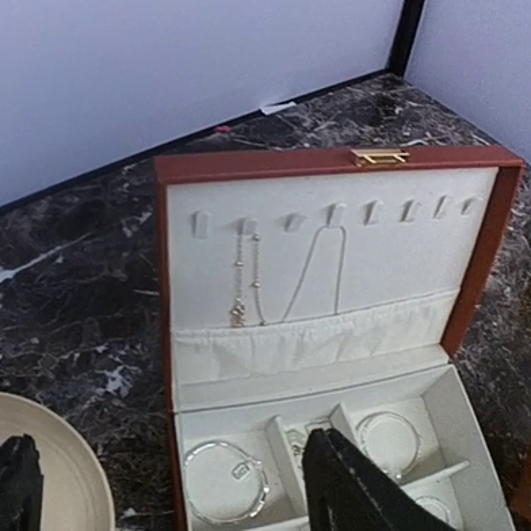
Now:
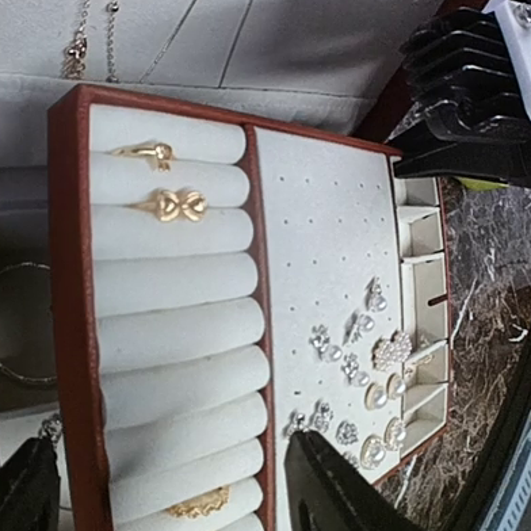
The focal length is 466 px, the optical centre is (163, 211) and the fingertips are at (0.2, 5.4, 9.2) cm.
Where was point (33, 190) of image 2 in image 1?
[219, 396]
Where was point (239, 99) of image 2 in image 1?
[350, 319]
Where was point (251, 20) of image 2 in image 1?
[345, 269]
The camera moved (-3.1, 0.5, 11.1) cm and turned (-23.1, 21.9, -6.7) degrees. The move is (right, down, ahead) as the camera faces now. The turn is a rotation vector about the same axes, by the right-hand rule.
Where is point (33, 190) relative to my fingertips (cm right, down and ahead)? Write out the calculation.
In image 1: (219, 396)
Lens distortion: too large to triangulate
Depth ≈ 20.1 cm
Right of the camera ≈ -5.8 cm
Down from the camera ≈ -0.9 cm
Offset = (right, down, depth) − fingertips = (-5.8, -0.9, 20.1) − (0.2, 5.4, 9.2) = (-6.0, -6.3, 10.9) cm
Between the fingers? no
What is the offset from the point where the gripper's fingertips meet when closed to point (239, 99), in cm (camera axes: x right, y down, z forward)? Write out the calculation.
In image 1: (350, 319)
Lens distortion: too large to triangulate
Depth ≈ 21.2 cm
Right of the camera ≈ 3.6 cm
Down from the camera ≈ -5.3 cm
Offset = (right, down, depth) − fingertips = (3.6, -5.3, 21.2) − (0.2, 5.4, 9.2) = (3.4, -10.7, 12.0) cm
Between the fingers? no
